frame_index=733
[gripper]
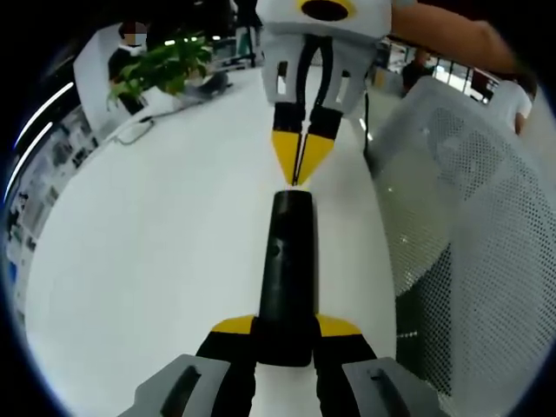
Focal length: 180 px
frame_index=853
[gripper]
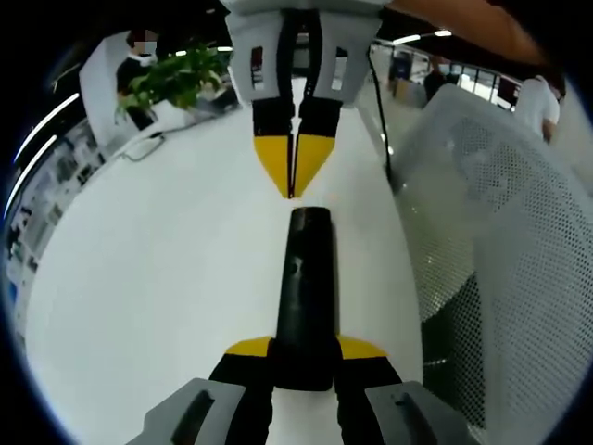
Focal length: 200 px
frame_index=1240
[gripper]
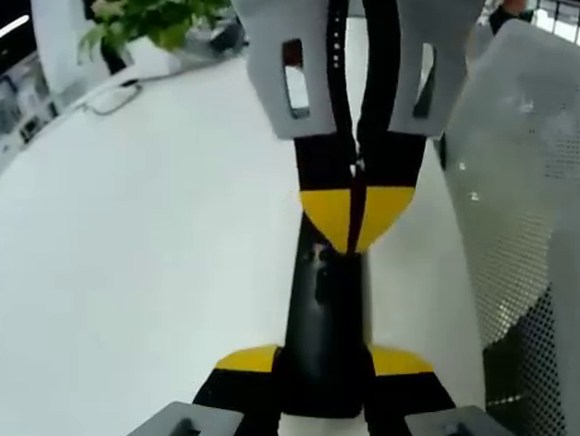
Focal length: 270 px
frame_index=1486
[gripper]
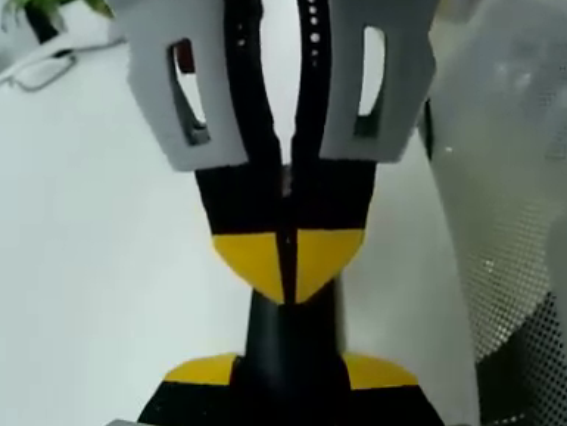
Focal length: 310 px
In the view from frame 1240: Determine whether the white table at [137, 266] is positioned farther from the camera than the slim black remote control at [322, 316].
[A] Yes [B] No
[A] Yes
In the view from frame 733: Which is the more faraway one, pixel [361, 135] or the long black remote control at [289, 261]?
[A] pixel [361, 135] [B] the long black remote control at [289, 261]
[A] pixel [361, 135]
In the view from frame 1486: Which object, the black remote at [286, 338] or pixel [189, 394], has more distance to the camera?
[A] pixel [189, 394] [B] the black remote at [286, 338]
[B] the black remote at [286, 338]
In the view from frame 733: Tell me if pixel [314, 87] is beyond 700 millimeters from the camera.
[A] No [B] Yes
[A] No
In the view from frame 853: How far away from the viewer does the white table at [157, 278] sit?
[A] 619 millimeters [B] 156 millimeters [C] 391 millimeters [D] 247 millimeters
[B] 156 millimeters
